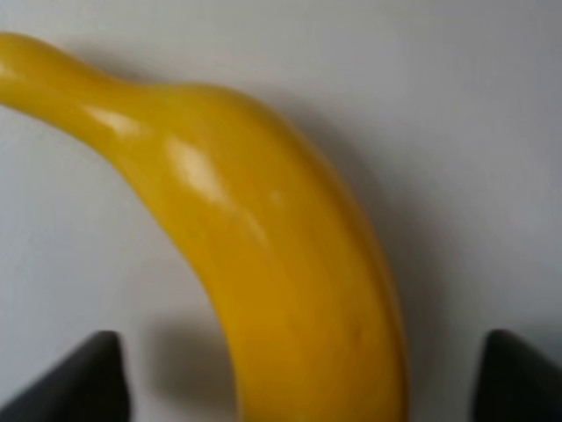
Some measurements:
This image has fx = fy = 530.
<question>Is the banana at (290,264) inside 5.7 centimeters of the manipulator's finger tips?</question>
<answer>yes</answer>
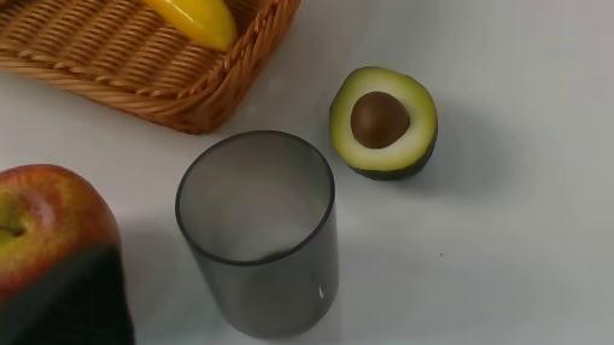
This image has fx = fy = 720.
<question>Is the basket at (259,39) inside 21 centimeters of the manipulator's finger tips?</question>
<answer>no</answer>
